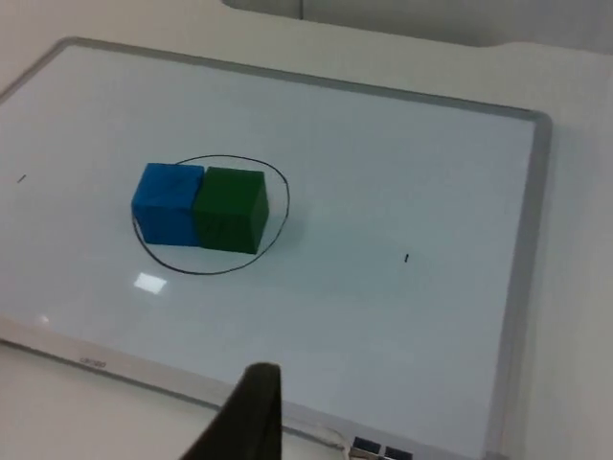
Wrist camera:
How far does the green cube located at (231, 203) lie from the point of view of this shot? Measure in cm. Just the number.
46.1
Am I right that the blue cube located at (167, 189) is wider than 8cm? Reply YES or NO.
NO.
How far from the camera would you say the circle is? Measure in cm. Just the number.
49.5
